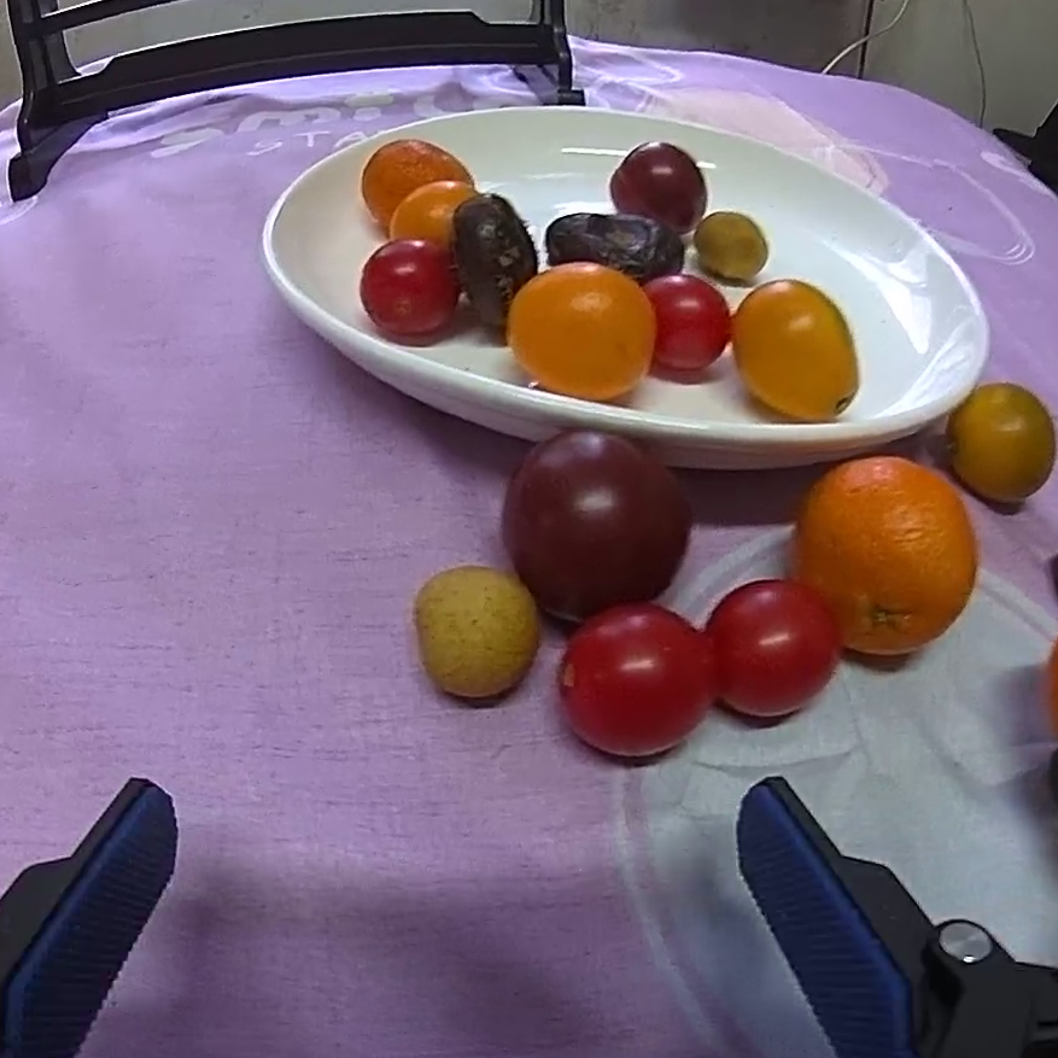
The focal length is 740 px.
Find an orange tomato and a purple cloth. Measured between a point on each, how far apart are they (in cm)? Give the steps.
Orange tomato: pixel (583, 319), depth ≈ 17.5 cm
Purple cloth: pixel (40, 515), depth ≈ 18.2 cm
Difference across the image ≈ 15.4 cm
Depth difference = 18.2 − 17.5 = 0.7 cm
Distance = √(difference across the image² + depth difference²) = √(15.4² + 0.7²) = 15.4 cm
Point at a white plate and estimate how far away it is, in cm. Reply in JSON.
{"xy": [911, 308], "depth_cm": 22.7}
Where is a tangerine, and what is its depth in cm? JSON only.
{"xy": [884, 537], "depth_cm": 13.5}
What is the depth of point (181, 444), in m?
0.199
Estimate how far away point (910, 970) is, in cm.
6.3
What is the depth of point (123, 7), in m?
0.329
